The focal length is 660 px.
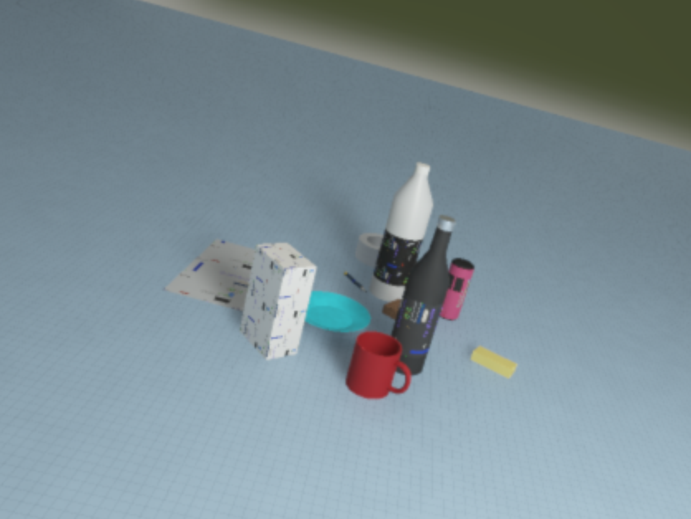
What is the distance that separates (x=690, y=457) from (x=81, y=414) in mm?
1029

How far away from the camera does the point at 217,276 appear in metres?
1.406

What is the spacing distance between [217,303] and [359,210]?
79.2 cm

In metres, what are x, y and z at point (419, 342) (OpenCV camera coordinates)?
(0.133, 0.151, 1.185)

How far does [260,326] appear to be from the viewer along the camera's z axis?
1.167 meters

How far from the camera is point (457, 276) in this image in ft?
4.637

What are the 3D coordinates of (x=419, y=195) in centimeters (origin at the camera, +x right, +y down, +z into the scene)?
(15.6, -13.5, 138.9)

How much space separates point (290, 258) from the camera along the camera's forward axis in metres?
1.135

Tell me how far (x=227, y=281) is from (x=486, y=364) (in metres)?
0.559

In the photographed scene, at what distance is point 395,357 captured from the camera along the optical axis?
1.100m

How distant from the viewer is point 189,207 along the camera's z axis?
1721mm

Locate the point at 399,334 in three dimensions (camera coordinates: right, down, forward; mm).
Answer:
(98, 137, 1193)

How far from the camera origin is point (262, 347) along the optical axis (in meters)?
1.168

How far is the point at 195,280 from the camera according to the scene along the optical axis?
4.501 feet

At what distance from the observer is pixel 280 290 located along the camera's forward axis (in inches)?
43.60

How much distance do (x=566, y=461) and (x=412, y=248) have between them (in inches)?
21.86
